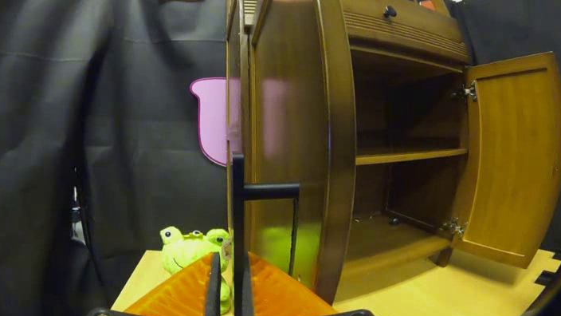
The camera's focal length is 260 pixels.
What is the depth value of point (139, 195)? 699 mm
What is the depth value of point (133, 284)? 513 mm
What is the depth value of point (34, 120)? 308 mm
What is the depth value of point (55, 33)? 327 mm
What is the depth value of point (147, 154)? 688 mm
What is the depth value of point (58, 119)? 369 mm
